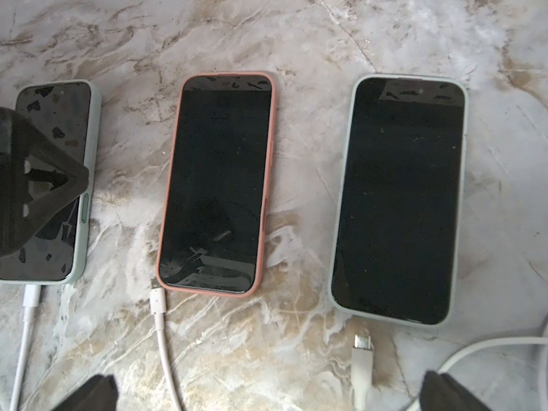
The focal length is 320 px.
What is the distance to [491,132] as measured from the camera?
0.215 meters

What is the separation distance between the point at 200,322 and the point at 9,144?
0.144 m

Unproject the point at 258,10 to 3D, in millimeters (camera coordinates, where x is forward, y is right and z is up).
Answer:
(259, -13, 145)

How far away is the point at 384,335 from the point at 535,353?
0.084 m

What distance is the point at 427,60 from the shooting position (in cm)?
23.1

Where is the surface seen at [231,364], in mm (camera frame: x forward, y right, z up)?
(214, -28, -98)

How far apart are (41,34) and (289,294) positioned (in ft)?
0.992

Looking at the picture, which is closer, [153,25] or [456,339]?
[456,339]

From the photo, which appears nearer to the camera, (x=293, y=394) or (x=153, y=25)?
(x=293, y=394)

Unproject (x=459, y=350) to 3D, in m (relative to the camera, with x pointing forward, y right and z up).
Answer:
(0.195, 0.111, -0.081)

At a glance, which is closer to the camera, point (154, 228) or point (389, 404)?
point (389, 404)

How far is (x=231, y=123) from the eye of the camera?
9.16 inches

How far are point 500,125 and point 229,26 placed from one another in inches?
8.20

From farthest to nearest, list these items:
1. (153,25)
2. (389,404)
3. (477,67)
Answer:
1. (153,25)
2. (477,67)
3. (389,404)

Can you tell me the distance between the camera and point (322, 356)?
0.677 feet

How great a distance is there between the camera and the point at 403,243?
201 mm

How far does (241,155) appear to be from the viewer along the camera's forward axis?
22.7cm

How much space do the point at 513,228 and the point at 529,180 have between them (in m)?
0.031

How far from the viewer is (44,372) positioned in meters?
0.232

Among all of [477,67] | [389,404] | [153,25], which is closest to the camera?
[389,404]

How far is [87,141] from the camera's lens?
0.248m

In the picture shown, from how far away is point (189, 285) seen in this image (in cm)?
21.8

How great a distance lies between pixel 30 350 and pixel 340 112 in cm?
27.9
